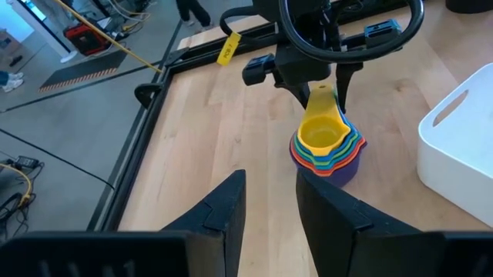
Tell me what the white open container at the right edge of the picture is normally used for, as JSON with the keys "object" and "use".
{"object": "white bin", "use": "holding, storing or carrying items"}
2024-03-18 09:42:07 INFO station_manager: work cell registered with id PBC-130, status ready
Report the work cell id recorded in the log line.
The work cell id is PBC-130.
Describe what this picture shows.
A robot gripper's view of a wooden tabletop shows another black robotic device over a stack of colourful nested cups, with a white bin to the right and cables on the grey floor to the left.
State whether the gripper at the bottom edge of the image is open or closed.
It is open.
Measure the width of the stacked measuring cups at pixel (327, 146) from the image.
About 7.4 cm, judging by the image.
